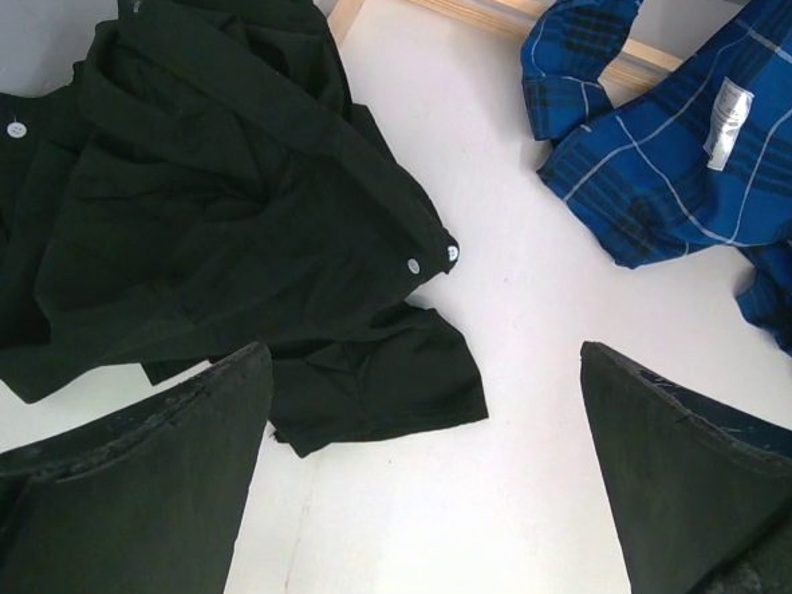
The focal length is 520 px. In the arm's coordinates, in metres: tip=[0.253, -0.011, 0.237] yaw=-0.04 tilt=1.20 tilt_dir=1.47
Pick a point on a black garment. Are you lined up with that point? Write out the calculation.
Black garment: at (204, 200)
Spot straight below the gripper: (383, 421)
Offset right in the picture ≈ -0.117 m
Offset up in the picture ≈ 0.128 m
Picture right, in the arm's axes = (cos(yaw), sin(yaw)) = (cos(-0.04), sin(-0.04)) = (0.999, -0.040)
Picture up, in the arm's axes = (-sin(yaw), cos(yaw)) = (0.040, 0.999)
Move = offset right · picture right + offset up · picture up = -0.117 · (0.999, -0.040) + 0.128 · (0.040, 0.999) = (-0.112, 0.133) m
Target = tip + move = (0.253, -0.011) + (-0.112, 0.133) = (0.141, 0.122) m
Length of the move = √((-0.112)² + 0.133²) = 0.174 m
Lined up (within 0.02 m)? 0.174 ≥ 0.02, so no
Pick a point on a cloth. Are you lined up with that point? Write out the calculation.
Cloth: at (733, 156)
Spot straight below the gripper: (383, 421)
Offset right in the picture ≈ 0.249 m
Offset up in the picture ≈ 0.184 m
Picture right, in the arm's axes = (cos(yaw), sin(yaw)) = (cos(-0.04), sin(-0.04)) = (0.999, -0.040)
Picture up, in the arm's axes = (-sin(yaw), cos(yaw)) = (0.040, 0.999)
Move = offset right · picture right + offset up · picture up = 0.249 · (0.999, -0.040) + 0.184 · (0.040, 0.999) = (0.256, 0.174) m
Target = tip + move = (0.253, -0.011) + (0.256, 0.174) = (0.509, 0.163) m
Length of the move = √(0.256² + 0.174²) = 0.310 m
Lined up (within 0.02 m)? 0.310 ≥ 0.02, so no
